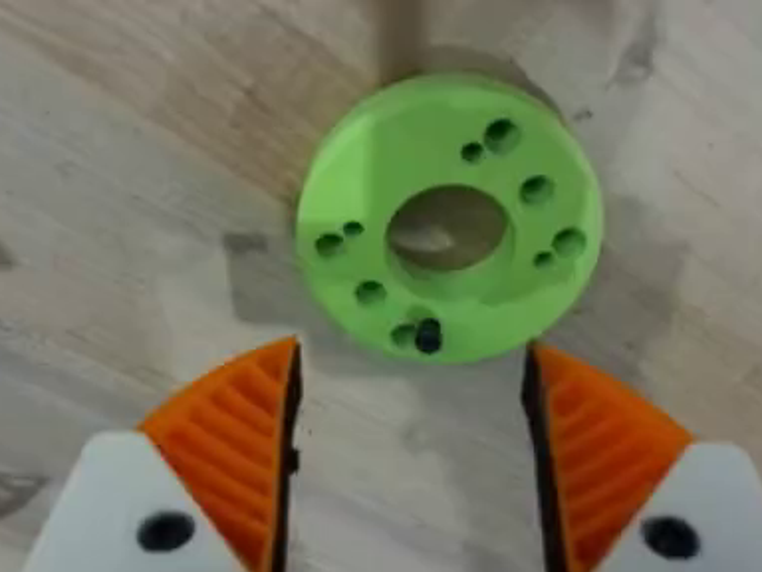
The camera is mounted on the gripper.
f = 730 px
What's the z-distance of the green disc seen at 449,130 from the camera?
19.0cm.
What's the actual width across the green disc seen at 449,130?
8.8cm.
